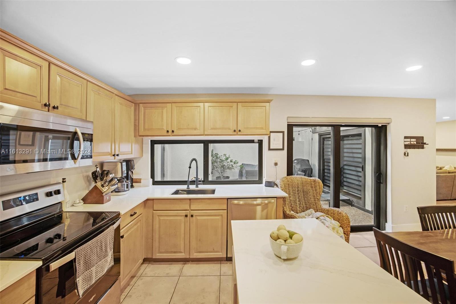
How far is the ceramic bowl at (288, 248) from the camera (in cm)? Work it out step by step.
Opposite edges: (269, 244), (302, 247)
Physical size ≈ 18.4 cm
Size in the image = √((302 - 269)² + (247 - 244)²) = 33 px
Focal length ≈ 180 px
Distance from the camera = focal length × physical size / size in the image = 180 × 18.4 / 33 = 100.4 cm
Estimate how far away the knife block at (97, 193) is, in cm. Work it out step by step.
Opposite edges: (81, 198), (110, 198)
Physical size ≈ 33.4 cm
Size in the image = 110 - 81 = 29 px
Distance from the camera = focal length × physical size / size in the image = 180 × 33.4 / 29 = 207.3 cm
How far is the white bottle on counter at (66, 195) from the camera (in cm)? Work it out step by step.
Opposite edges: (64, 177), (66, 209)
Physical size ≈ 32.3 cm
Size in the image = √((66 - 64)² + (209 - 177)²) = 32 px
Distance from the camera = focal length × physical size / size in the image = 180 × 32.3 / 32 = 181.7 cm
